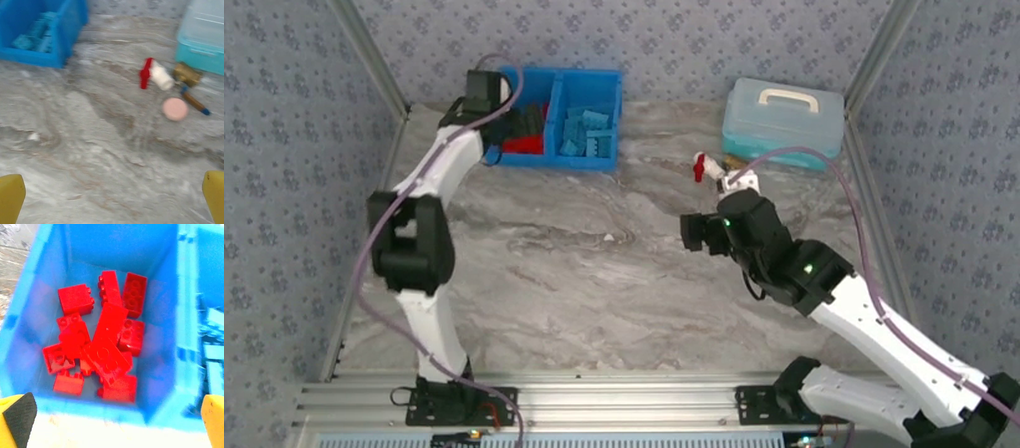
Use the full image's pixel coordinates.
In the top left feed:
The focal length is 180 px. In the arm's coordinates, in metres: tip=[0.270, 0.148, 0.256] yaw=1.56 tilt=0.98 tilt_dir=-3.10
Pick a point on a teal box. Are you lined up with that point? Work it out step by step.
Teal box: pixel (223, 60)
Spot straight below the gripper: (124, 208)
Offset right in the picture ≈ 0.218 m
Offset up in the picture ≈ 0.263 m
Picture right, in the arm's axes = (cos(yaw), sin(yaw)) = (cos(1.56), sin(1.56)) = (0.011, 1.000)
Picture up, in the arm's axes = (-sin(yaw), cos(yaw)) = (-1.000, 0.011)
Move = offset right * picture right + offset up * picture up = 0.218 * (0.011, 1.000) + 0.263 * (-1.000, 0.011) = (-0.261, 0.221) m
Goal = tip + move = (0.270, 0.148) + (-0.261, 0.221) = (0.009, 0.369) m
Length of the move = sqrt((-0.261)^2 + 0.221^2) = 0.342 m
Lined up (within 0.02 m)? 0.342 >= 0.02, so no
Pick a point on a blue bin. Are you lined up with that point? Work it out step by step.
Blue bin: pixel (18, 52)
Spot straight below the gripper: (124, 208)
Offset right in the picture ≈ -0.226 m
Offset up in the picture ≈ 0.315 m
Picture right, in the arm's axes = (cos(yaw), sin(yaw)) = (cos(1.56), sin(1.56)) = (0.011, 1.000)
Picture up, in the arm's axes = (-sin(yaw), cos(yaw)) = (-1.000, 0.011)
Move = offset right * picture right + offset up * picture up = -0.226 * (0.011, 1.000) + 0.315 * (-1.000, 0.011) = (-0.317, -0.223) m
Goal = tip + move = (0.270, 0.148) + (-0.317, -0.223) = (-0.047, -0.075) m
Length of the move = sqrt((-0.317)^2 + (-0.223)^2) = 0.388 m
Lined up (within 0.02 m)? 0.388 >= 0.02, so no
